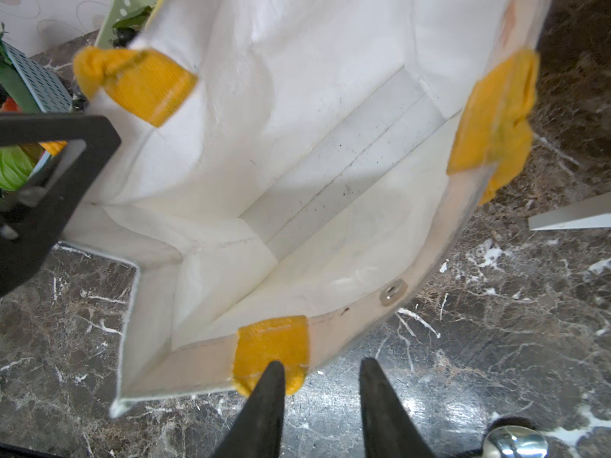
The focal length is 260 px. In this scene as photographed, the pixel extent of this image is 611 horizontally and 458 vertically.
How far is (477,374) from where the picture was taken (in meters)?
0.248

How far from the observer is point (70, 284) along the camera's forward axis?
467 millimetres

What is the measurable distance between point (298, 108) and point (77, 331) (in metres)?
0.491

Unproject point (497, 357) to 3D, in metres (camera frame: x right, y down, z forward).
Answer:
(0.192, 0.120, 0.243)

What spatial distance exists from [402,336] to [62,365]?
540mm

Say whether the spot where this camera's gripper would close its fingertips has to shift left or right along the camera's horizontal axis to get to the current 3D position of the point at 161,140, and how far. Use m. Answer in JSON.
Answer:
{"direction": "left", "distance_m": 0.097}

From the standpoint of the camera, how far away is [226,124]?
0.200m

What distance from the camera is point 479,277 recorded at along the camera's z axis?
0.256m

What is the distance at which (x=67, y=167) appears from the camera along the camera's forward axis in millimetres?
140

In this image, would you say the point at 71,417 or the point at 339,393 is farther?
the point at 71,417

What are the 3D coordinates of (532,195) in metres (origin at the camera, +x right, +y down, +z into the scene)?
(0.233, -0.032, 0.246)

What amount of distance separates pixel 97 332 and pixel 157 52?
0.449 metres

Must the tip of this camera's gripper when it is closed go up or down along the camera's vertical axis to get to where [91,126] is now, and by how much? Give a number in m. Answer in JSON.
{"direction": "up", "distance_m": 0.099}

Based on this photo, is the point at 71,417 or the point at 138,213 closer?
the point at 138,213

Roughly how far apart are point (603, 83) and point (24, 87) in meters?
0.756

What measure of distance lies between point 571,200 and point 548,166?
38 mm

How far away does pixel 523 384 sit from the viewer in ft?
0.767

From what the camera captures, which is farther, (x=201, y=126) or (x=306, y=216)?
(x=306, y=216)

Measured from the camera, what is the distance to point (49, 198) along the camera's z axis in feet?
0.445

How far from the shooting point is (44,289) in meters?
0.489

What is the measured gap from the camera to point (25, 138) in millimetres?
119

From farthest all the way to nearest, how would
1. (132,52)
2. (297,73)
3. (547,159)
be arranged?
(547,159)
(297,73)
(132,52)

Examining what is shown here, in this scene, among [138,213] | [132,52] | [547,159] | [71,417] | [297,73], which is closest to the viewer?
[132,52]

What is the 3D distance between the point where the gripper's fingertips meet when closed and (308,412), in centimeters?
25.6

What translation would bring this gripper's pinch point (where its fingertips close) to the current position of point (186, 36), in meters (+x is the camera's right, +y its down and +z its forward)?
(-0.072, -0.152, 0.054)

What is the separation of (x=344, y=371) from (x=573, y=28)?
426mm

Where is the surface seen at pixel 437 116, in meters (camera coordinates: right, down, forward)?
(0.150, -0.118, 0.277)
